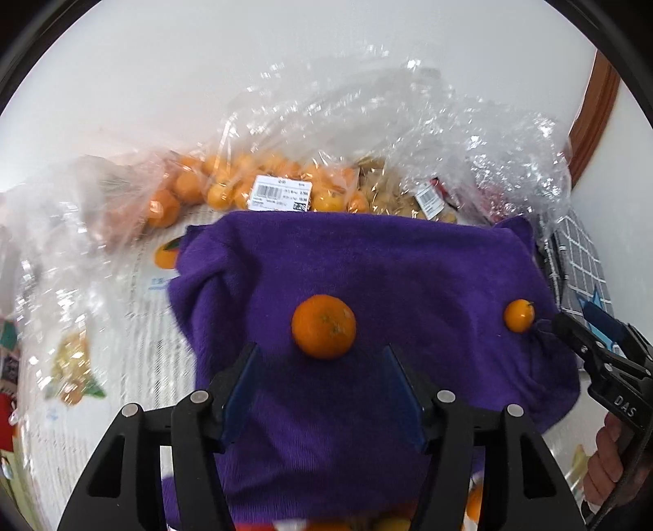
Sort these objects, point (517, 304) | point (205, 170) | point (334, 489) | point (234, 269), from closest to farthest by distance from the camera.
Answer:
1. point (334, 489)
2. point (234, 269)
3. point (517, 304)
4. point (205, 170)

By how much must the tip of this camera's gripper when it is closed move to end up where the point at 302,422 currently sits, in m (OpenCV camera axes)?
(-0.013, 0.054, 0.012)

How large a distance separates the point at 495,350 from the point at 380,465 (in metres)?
0.14

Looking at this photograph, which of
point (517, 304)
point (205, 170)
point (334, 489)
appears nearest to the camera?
point (334, 489)

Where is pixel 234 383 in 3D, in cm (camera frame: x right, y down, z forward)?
(-3.1, 3.6, 8.1)

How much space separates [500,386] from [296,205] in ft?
0.82

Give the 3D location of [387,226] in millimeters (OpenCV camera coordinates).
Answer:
(57, -50, 212)

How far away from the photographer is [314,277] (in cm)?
20.4

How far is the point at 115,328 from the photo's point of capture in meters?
0.15

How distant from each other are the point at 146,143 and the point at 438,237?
367 millimetres

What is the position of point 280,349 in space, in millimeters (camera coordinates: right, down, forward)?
(-29, 45, 168)

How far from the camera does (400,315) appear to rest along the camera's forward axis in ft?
0.64

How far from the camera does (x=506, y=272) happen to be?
23.6 centimetres

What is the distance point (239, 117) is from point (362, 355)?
252 mm

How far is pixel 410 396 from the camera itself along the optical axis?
0.07m

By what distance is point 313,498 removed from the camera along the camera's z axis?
0.11 m

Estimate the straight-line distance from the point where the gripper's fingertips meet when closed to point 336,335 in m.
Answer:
0.02

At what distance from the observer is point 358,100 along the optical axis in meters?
0.22

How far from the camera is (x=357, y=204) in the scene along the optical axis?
0.23 metres

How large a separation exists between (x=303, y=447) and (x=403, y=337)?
110 millimetres

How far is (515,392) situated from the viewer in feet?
0.53

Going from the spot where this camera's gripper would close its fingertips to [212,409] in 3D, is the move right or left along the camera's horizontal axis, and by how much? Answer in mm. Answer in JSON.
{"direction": "left", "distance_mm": 35}

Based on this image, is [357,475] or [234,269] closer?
[357,475]

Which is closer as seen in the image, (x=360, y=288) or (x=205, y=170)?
(x=360, y=288)

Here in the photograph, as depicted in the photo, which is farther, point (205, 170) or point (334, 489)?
point (205, 170)

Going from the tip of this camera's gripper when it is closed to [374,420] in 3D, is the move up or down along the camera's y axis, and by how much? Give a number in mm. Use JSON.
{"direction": "down", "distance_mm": 57}

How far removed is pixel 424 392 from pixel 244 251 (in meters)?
0.16
